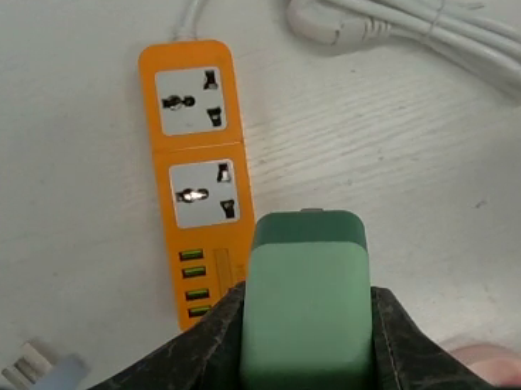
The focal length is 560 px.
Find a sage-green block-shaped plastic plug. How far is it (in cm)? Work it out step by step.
Pixel: (308, 312)
Endpoints: (242, 337), (371, 337)
Size in the image = 371 - 242 = 129 px
Real size ~ 2.4 cm
Depth = focal length * real size / size in the image = 560 * 2.4 / 129 = 10.4 cm
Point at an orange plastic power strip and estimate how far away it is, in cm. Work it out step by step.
Pixel: (188, 75)
Endpoints: (158, 188), (248, 175)
Size in the image = sqrt((248 - 158)**2 + (188 - 175)**2) = 91 px
Real size ~ 4.8 cm
Depth = focal length * real size / size in the image = 560 * 4.8 / 91 = 29.5 cm
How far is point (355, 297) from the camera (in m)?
0.111
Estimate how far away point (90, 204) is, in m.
0.319
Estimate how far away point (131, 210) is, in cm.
32.3
